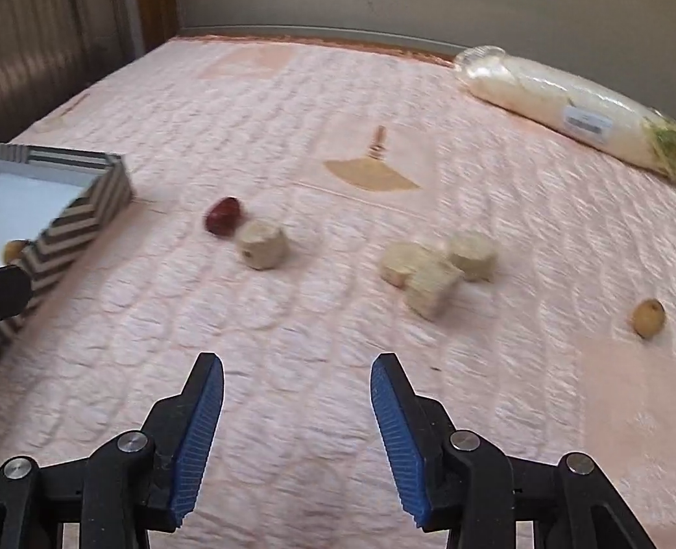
Please report the distance between the lens and the wrapped white radish at 579,114. Report lengths in mm. Number only.
338
depth from camera for the pale cut chunk at 263,244
Report lengths in mm. Number only.
216
Between the pale cut chunk at 263,244 and the wrapped white radish at 579,114, what's the distance in mm? Number only.
353
Find the distance between the point at 445,328 and the camera. Report lengths in mm. Number only.
205
What's the as-the-crow-flies distance from the point at 567,387 to the point at 61,422 in mm? Number only.
255
Where along the depth axis is the point at 61,422, counting from the camera in mm? Number only.
150
What's the distance between the point at 578,126 and the point at 445,328 in mm? Number only.
305
